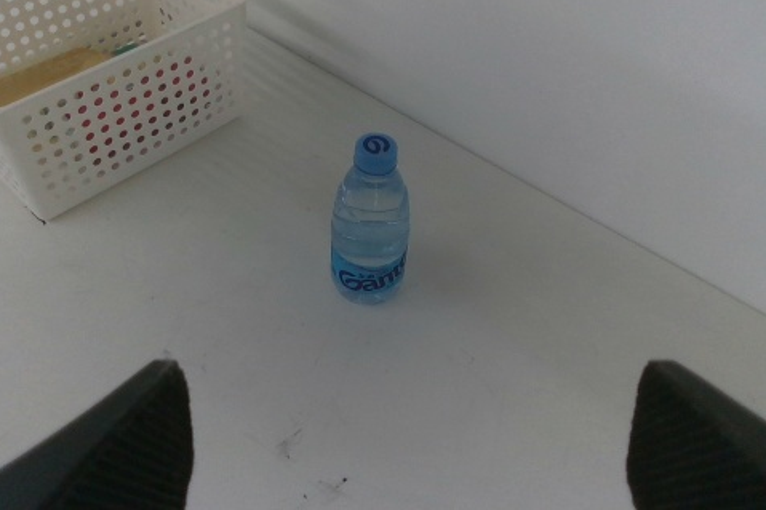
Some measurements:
the bottle near [370, 203] offset left or right of the fingertips	0.3 inches to the left
fingers to the bottle near [370, 203] forward along the tool axis	16.3 inches
